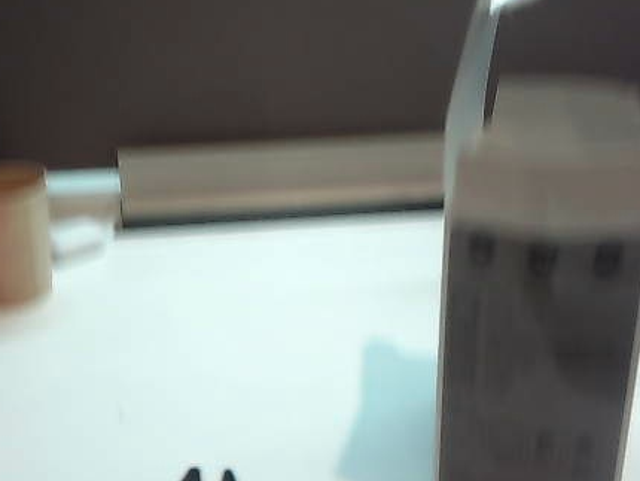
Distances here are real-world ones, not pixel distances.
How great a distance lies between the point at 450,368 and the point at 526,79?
58.2 cm

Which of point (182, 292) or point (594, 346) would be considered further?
point (182, 292)

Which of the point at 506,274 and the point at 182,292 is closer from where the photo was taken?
the point at 506,274

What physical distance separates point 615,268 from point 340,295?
0.308 meters

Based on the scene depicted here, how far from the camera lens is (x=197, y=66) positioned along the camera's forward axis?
2.398 ft

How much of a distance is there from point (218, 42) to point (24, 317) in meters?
0.365

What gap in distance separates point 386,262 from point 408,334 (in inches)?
4.64

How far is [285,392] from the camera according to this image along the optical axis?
1.436 feet

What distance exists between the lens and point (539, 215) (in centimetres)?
25.8

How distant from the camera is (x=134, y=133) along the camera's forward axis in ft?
2.465

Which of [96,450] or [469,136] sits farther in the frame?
[96,450]

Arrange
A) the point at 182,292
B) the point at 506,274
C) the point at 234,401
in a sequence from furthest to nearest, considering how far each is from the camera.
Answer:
the point at 182,292 > the point at 234,401 > the point at 506,274

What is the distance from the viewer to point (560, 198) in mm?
254

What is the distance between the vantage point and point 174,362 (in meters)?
0.467

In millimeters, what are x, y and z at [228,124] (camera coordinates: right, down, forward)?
(-105, -133, 764)

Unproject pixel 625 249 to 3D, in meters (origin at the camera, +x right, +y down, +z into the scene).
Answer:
(0.113, 0.003, 0.261)

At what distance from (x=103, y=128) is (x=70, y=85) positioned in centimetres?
5.8

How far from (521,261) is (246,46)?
536 mm

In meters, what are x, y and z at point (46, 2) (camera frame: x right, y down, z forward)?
(-0.282, -0.246, 0.679)

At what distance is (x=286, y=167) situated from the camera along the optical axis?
761 millimetres

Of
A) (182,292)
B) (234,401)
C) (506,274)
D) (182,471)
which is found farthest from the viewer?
(182,292)

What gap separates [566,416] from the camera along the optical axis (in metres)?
0.293

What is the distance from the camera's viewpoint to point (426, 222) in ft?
2.281
